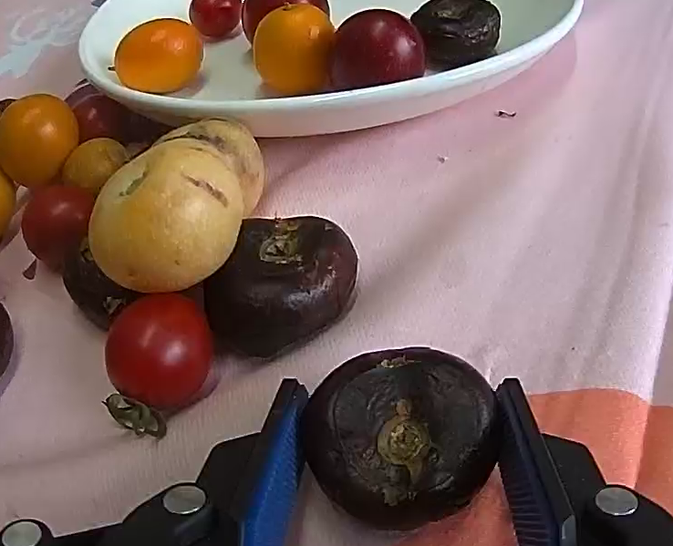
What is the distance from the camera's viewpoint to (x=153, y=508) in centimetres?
7.7

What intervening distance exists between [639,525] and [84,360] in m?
0.155

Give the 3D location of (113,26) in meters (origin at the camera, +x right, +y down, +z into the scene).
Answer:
(-0.125, -0.132, 0.270)

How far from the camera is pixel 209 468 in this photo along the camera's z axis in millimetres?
91

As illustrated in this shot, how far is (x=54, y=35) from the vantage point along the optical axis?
1.176ft

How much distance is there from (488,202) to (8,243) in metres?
0.191

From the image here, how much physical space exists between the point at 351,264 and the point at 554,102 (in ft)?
0.412

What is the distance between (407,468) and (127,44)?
0.215 metres

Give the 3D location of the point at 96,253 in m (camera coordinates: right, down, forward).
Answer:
(-0.065, -0.005, 0.142)

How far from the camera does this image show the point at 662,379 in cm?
12.7

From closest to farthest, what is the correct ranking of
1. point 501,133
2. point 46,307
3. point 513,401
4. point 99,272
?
point 513,401
point 99,272
point 46,307
point 501,133

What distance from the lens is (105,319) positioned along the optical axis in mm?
159

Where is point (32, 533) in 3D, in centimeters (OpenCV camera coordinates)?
(-4.6, 3.9, 6.8)

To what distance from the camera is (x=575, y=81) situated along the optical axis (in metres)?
0.224

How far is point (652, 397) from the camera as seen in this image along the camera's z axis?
0.410 ft

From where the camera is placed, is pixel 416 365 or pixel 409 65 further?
pixel 409 65

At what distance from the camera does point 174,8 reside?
30.8 cm

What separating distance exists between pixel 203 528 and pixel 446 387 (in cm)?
5.6

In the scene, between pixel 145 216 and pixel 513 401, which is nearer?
pixel 513 401

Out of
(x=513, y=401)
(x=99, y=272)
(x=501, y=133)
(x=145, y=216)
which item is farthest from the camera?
(x=501, y=133)

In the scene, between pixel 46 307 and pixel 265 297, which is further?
pixel 46 307

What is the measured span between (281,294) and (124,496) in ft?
0.221

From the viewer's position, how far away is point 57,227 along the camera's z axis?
0.176 metres
